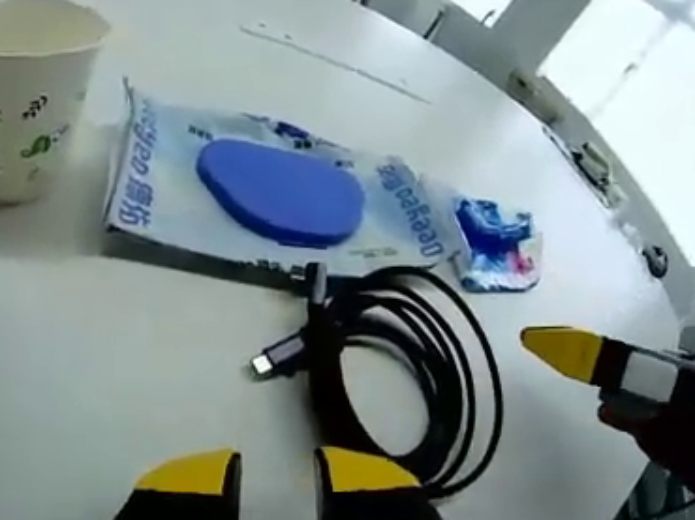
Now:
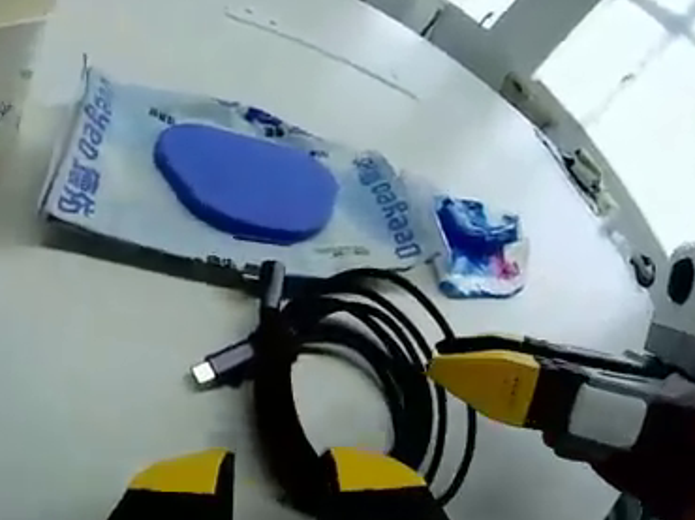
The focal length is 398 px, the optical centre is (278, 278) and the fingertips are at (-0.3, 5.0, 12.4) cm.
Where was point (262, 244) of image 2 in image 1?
[302, 248]
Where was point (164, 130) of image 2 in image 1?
[204, 146]
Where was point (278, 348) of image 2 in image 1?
[326, 341]
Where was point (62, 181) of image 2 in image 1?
[120, 195]
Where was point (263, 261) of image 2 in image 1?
[308, 263]
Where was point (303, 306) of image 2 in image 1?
[345, 303]
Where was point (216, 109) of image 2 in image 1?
[249, 125]
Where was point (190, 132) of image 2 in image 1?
[228, 147]
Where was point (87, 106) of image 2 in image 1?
[135, 125]
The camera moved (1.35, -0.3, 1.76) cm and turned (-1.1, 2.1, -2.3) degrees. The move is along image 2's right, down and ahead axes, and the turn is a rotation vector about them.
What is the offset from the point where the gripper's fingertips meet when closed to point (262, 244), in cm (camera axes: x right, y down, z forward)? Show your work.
Same point in image 1: (302, 248)
Lens distortion: small
Corrected for the turn = (302, 248) rotated by (1.1, -2.1, 2.3) degrees = (289, 241)
Disparity in x = 289 - 262 = 27 px
Pixels from centre = 289 - 278 = 11 px
Depth = (focal length * move right - pixels from centre * move ahead) / disparity = (398 * 1.35 - 11 * 1.76) / 27 = (537.3 - 19.36) / 27 = 517.94 / 27 = 19.2 cm
Right of the camera = (x - centre x) * depth / focal length = (262 - 278) * 19.2 / 398 = -0.8 cm
Down from the camera = (y - centre y) * depth / focal length = (244 - 278) * 19.2 / 398 = -1.6 cm
Offset = (right, down, depth) - fingertips = (-0.8, -1.6, 19.2) - (-0.3, 5.0, 12.4) = (-0.5, -6.6, 6.8) cm
Between the fingers? no
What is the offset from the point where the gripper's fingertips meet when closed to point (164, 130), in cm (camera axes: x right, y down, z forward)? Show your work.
Same point in image 1: (204, 146)
Lens distortion: too large to triangulate
Depth by eye ~ 19.2 cm
Right of the camera ~ -6.0 cm
Down from the camera ~ -7.7 cm
Offset = (right, down, depth) - fingertips = (-6.0, -7.7, 19.2) - (-0.3, 5.0, 12.4) = (-5.7, -12.7, 6.8) cm
Between the fingers? no
